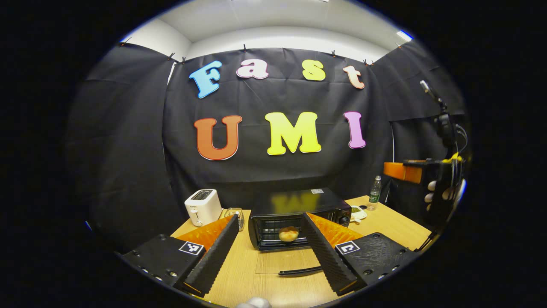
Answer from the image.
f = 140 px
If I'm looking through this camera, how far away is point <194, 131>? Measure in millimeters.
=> Roughly 717 millimeters from the viewpoint.
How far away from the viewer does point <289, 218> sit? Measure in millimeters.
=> Roughly 367 millimeters.
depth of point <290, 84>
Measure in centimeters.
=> 76.5 centimeters.
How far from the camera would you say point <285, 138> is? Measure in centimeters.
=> 75.4 centimeters or so.
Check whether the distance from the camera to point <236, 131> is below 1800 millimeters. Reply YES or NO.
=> YES.
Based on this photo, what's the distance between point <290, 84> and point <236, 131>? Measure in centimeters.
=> Somewhere around 49.4 centimeters.
